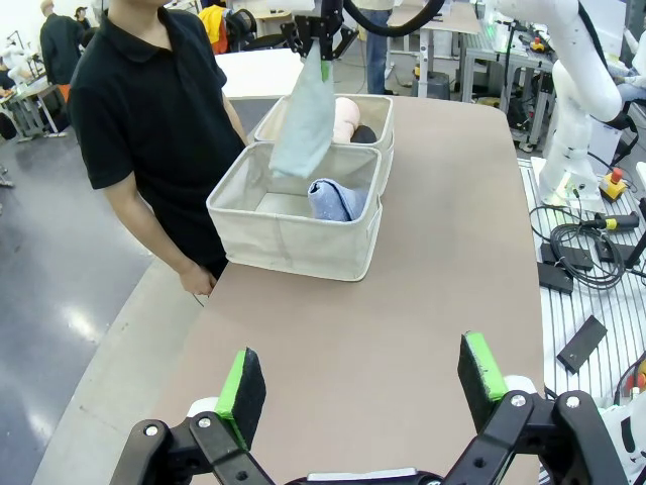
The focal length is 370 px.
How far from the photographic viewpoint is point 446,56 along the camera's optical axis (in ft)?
11.811

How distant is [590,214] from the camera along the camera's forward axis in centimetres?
86.9

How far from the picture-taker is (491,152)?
0.876 meters

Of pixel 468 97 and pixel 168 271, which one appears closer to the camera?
pixel 168 271

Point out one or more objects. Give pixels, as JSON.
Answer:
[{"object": "baskets", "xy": [294, 216]}]

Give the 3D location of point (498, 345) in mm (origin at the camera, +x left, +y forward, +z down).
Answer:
(-287, 528, 158)

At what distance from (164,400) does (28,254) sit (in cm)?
259.3

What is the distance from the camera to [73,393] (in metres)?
1.422

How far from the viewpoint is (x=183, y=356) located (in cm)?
57.3

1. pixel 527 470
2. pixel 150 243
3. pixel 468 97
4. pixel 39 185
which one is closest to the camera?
pixel 527 470

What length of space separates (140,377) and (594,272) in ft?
5.816

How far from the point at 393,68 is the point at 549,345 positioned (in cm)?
373.8

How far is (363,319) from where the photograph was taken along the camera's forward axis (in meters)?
0.593

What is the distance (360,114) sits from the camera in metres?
0.872

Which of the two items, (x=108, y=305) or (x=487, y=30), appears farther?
(x=487, y=30)

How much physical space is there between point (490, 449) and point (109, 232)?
259.9cm

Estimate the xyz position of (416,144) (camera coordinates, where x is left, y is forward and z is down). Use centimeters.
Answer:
(-25.2, 91.6, -26.8)

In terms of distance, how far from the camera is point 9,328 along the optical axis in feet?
5.620
